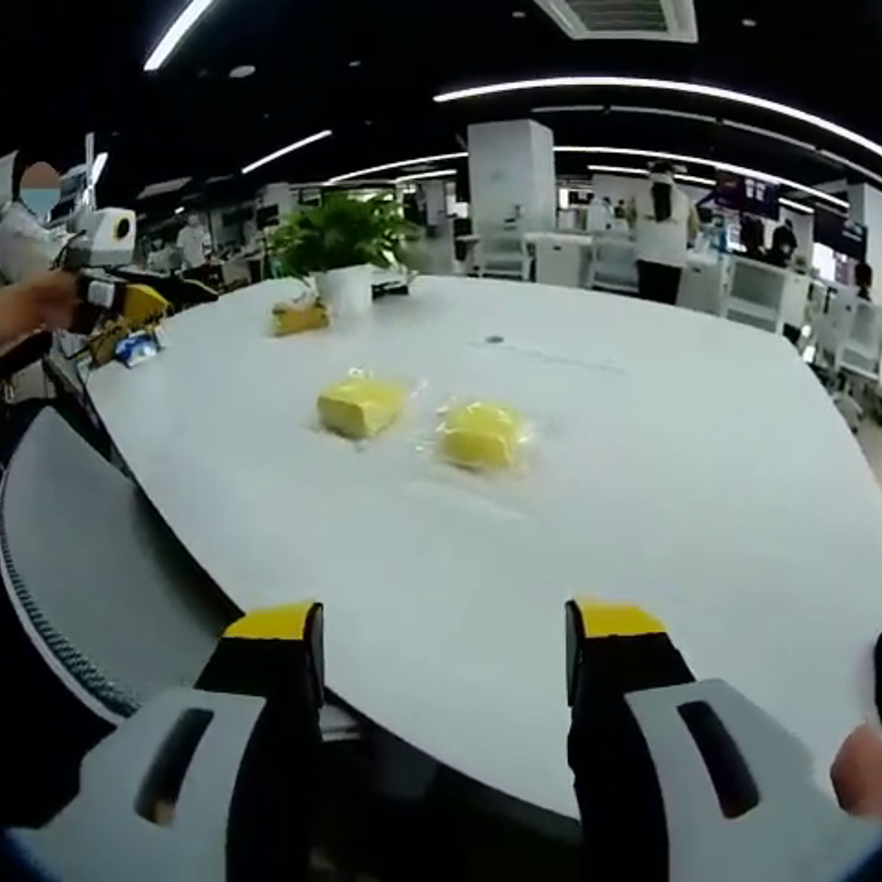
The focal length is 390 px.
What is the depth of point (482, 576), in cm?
27.6
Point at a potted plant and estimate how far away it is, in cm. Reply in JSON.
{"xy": [331, 243], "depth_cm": 79.8}
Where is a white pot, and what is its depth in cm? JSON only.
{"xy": [348, 289], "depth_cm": 88.8}
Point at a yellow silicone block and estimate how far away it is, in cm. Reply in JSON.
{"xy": [359, 405], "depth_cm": 43.3}
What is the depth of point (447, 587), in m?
0.269
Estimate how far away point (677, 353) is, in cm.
63.2
